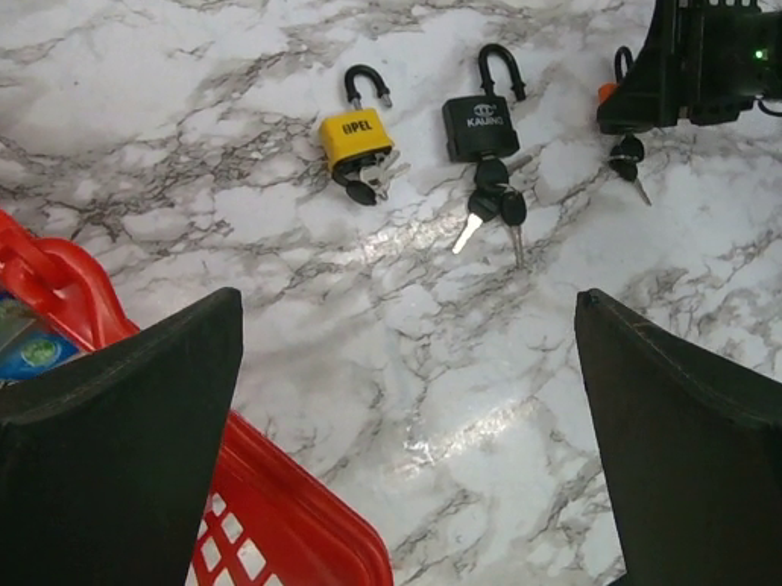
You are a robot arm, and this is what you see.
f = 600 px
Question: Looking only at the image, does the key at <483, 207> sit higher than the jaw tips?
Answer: Yes.

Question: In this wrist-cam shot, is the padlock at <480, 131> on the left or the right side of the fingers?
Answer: Right.

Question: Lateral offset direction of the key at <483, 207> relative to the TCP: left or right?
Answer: Right.

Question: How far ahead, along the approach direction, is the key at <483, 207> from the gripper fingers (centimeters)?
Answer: Approx. 24.2 cm.

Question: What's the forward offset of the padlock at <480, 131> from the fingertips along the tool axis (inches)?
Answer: Approx. 11.0 in.

